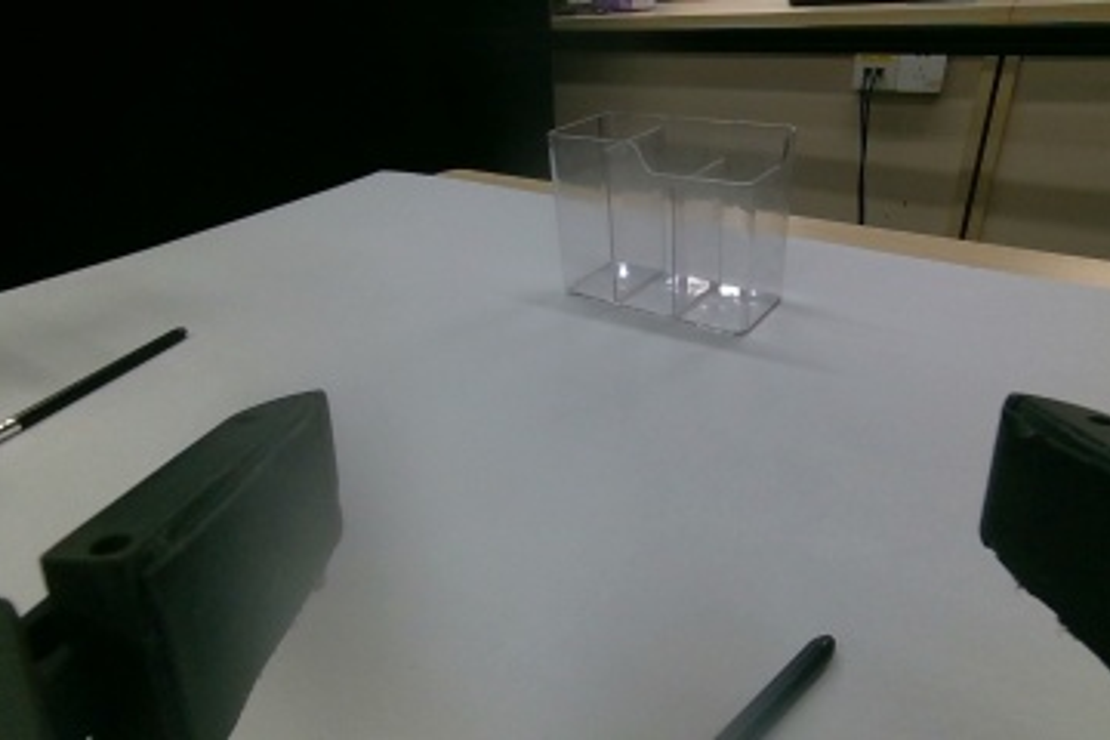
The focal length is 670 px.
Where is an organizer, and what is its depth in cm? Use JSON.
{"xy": [667, 183], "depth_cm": 34.7}
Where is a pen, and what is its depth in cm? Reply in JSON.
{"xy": [32, 414], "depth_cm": 34.1}
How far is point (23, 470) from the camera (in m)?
0.306
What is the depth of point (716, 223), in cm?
34.1
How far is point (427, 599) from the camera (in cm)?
22.9
